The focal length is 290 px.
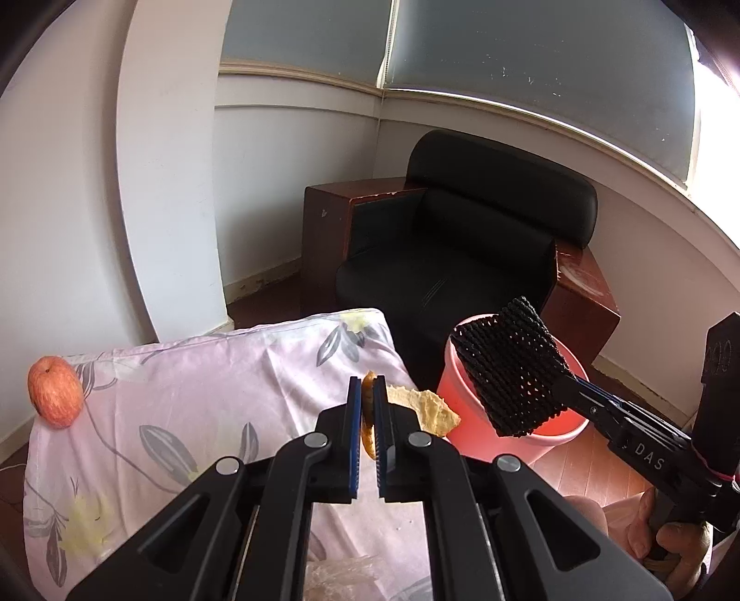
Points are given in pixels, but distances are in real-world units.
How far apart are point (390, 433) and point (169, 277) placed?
844 millimetres

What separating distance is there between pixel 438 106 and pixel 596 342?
1.190m

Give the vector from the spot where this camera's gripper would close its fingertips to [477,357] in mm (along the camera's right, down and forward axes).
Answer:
(83, -1, 74)

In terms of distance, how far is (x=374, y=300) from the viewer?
75.0 cm

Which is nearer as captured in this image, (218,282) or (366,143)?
(218,282)

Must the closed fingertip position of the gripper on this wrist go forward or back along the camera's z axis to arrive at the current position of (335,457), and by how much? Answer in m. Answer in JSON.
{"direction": "back", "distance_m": 0.057}

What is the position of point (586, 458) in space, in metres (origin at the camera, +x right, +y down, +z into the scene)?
(0.795, 0.528, 0.708)

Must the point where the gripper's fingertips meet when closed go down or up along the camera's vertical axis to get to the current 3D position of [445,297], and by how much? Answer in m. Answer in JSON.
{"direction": "up", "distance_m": 0.075}

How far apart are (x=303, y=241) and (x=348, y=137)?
0.731 metres

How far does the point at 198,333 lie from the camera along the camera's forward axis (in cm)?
84.7

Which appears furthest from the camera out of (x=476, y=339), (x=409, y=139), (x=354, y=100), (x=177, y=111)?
(x=409, y=139)

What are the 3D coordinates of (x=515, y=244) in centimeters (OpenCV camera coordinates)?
(52.5, -24.4, 89.9)

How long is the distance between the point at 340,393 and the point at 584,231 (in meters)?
1.027

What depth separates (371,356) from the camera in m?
0.347

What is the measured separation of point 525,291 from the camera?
0.854m

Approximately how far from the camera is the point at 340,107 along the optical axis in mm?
1051

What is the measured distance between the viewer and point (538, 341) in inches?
7.09

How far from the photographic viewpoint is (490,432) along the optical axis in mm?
259

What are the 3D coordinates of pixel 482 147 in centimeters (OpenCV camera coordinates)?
(46.2, -67.5, 95.1)

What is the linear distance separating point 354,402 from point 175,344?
29.8 centimetres

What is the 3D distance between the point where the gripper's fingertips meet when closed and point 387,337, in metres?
0.261

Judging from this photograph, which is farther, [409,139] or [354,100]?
[409,139]

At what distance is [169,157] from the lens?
50.5 centimetres

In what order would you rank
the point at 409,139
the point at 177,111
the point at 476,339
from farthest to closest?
the point at 409,139 → the point at 177,111 → the point at 476,339

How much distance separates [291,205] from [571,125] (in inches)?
51.21

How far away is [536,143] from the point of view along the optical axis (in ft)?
2.861

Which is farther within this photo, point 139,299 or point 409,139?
point 409,139
